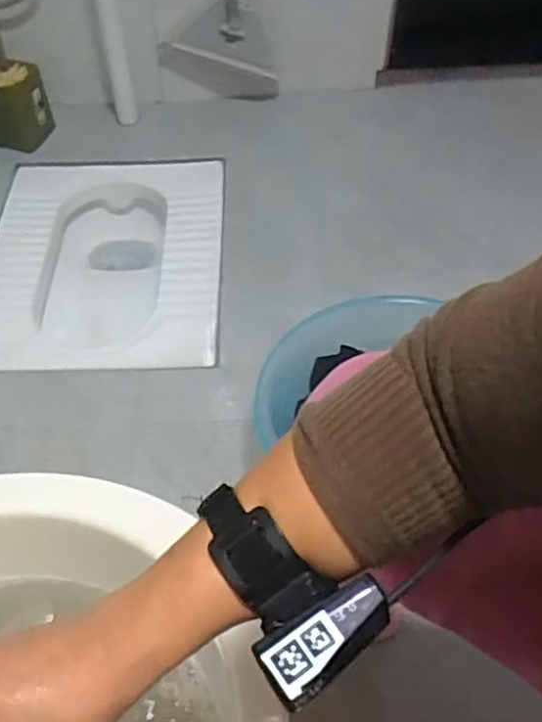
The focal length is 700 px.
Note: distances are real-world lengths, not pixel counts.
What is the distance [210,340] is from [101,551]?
52.6 cm

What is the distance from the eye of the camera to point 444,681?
2.717ft

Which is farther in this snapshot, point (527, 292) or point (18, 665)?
point (18, 665)

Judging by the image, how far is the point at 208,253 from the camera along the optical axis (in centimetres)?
130.3

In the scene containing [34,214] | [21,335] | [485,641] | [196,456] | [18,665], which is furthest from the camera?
[34,214]

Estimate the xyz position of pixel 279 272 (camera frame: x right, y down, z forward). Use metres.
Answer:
(0.013, -0.159, 1.273)

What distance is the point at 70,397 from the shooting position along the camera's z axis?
1045mm

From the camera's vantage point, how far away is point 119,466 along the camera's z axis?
974 millimetres

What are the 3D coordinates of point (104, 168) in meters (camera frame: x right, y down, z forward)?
(-0.352, -0.402, 1.463)

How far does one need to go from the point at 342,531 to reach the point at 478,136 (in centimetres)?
145.7

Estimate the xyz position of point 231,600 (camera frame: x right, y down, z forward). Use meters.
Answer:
(-0.020, 0.117, 0.334)

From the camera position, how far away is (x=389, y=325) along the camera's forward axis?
1011 mm

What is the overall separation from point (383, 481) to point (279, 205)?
3.867ft

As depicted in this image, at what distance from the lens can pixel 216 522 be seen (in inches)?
13.74

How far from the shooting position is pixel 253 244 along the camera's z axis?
1.323m

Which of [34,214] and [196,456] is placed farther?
[34,214]

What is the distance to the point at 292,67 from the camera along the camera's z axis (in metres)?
1.520

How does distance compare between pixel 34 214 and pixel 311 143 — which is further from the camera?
pixel 311 143

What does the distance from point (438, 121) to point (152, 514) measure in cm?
125.0

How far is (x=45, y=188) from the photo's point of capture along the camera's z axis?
1.453 metres

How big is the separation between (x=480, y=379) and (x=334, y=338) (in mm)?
700

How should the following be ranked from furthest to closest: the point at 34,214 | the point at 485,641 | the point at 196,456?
the point at 34,214 → the point at 196,456 → the point at 485,641

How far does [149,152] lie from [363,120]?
49.1 cm
